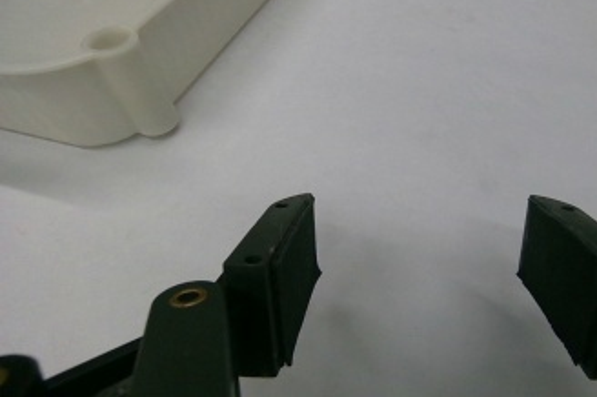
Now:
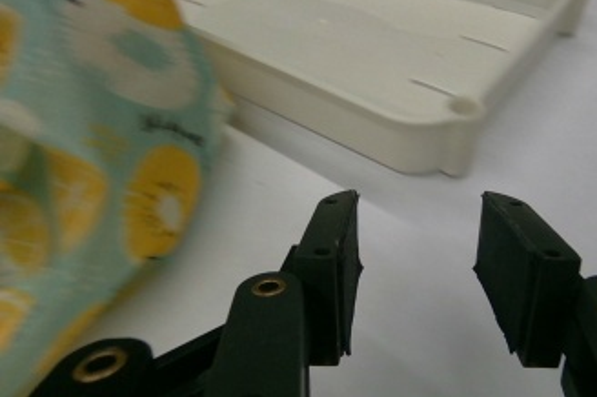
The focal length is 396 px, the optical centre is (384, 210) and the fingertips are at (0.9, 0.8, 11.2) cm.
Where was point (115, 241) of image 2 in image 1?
out of view
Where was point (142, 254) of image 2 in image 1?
out of view
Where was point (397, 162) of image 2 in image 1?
[73, 135]
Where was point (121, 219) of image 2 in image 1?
out of view
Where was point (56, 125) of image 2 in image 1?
out of view
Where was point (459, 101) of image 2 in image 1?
[110, 34]
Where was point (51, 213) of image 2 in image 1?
out of view
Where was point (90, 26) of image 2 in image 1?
out of view
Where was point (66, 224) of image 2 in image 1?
out of view
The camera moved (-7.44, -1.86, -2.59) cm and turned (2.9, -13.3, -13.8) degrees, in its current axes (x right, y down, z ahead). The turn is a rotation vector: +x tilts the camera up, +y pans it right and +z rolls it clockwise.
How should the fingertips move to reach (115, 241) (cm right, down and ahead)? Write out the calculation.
Match in image 1: out of view, so can't triangulate
Estimated depth ≈ 13.9 cm
Right of the camera = (x - centre x) × depth / focal length = (115 - 384) × 13.9 / 396 = -9.4 cm
Down from the camera = (y - centre y) × depth / focal length = (241 - 210) × 13.9 / 396 = 1.1 cm
From the fingertips = (right, down, depth) - fingertips = (-9.4, 1.1, 13.9) - (0.9, 0.8, 11.2) = (-10.3, 0.3, 2.7) cm
Between the fingers? no
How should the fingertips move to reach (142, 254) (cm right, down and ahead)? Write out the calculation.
Match in image 1: out of view, so can't triangulate
Estimated depth ≈ 14.6 cm
Right of the camera = (x - centre x) × depth / focal length = (142 - 384) × 14.6 / 396 = -8.9 cm
Down from the camera = (y - centre y) × depth / focal length = (254 - 210) × 14.6 / 396 = 1.6 cm
From the fingertips = (right, down, depth) - fingertips = (-8.9, 1.6, 14.6) - (0.9, 0.8, 11.2) = (-9.8, 0.8, 3.4) cm
Between the fingers? no
